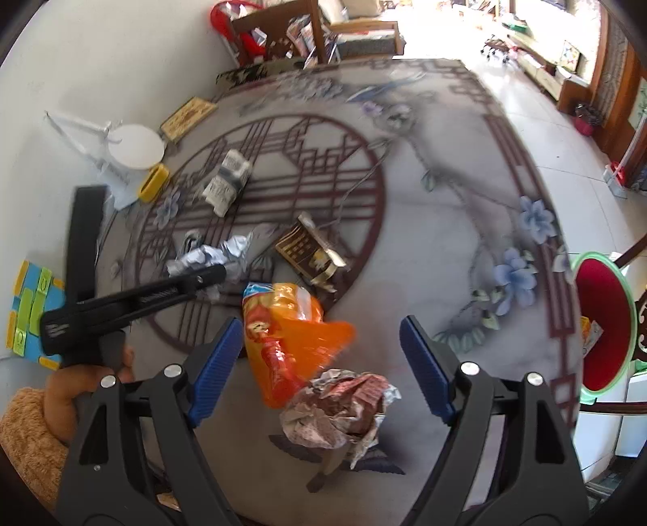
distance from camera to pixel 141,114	52.9 centimeters
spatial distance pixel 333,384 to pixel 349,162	26.7 centimeters
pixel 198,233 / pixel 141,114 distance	59.5 centimeters
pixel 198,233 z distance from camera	32.3 centimeters
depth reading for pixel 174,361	25.5 centimeters
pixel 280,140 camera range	38.1 centimeters
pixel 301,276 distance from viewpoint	26.2 centimeters
